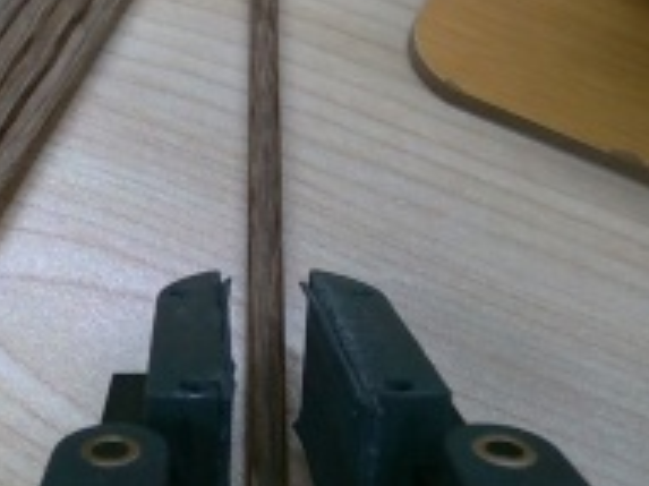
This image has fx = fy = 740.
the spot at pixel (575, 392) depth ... 12.7 centimetres
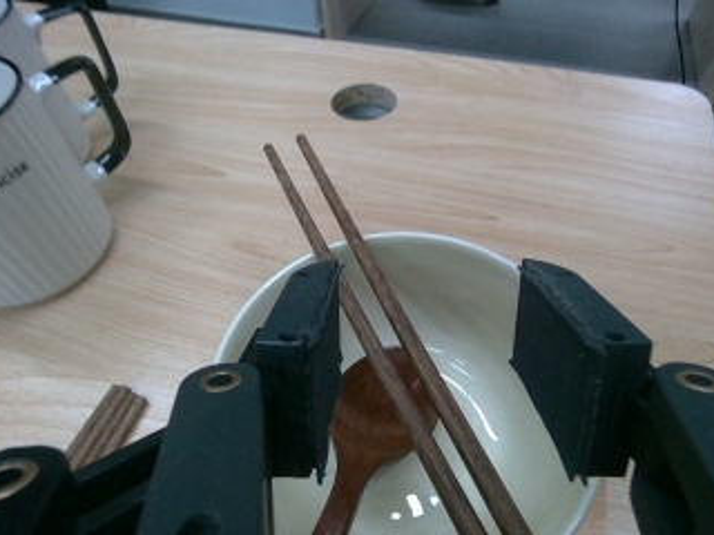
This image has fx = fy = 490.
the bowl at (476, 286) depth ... 18.4 centimetres
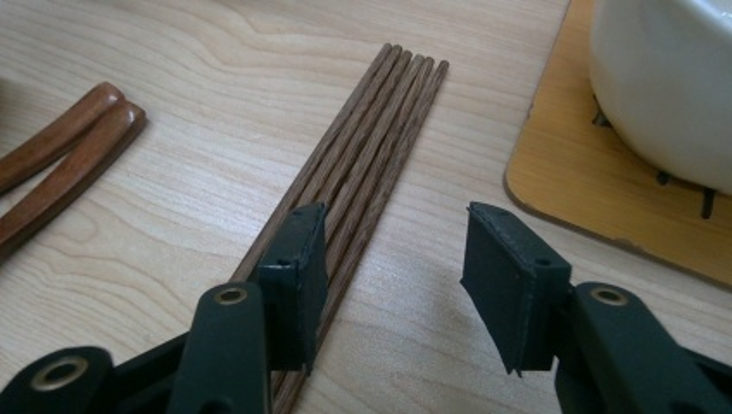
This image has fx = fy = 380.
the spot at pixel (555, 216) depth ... 13.3 centimetres
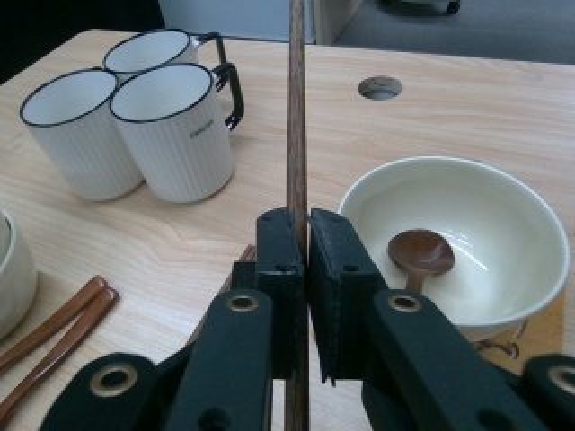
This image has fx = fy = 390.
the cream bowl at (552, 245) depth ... 21.8 centimetres
